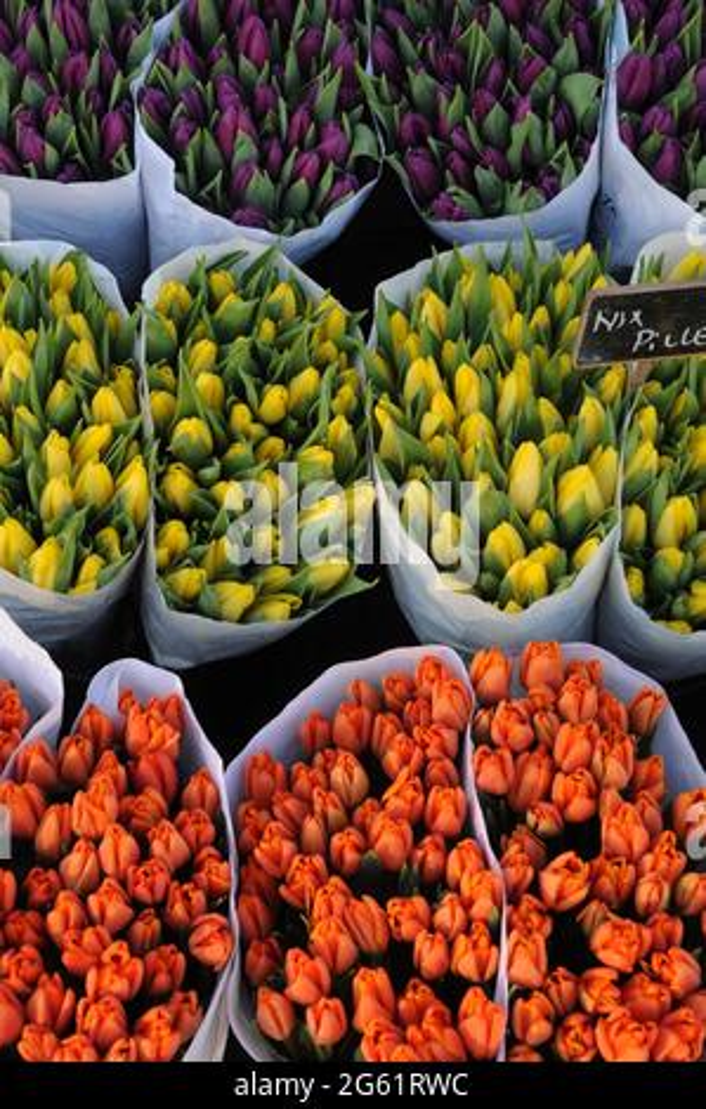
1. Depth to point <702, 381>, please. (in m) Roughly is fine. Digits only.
2.26
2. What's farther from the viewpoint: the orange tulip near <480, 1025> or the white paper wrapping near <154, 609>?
white paper wrapping
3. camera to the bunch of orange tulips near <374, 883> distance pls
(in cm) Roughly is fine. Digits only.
196
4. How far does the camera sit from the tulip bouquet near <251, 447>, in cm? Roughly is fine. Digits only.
221
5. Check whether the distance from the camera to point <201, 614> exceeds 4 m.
No.
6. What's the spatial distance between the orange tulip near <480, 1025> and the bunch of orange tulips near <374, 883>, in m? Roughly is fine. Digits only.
0.18
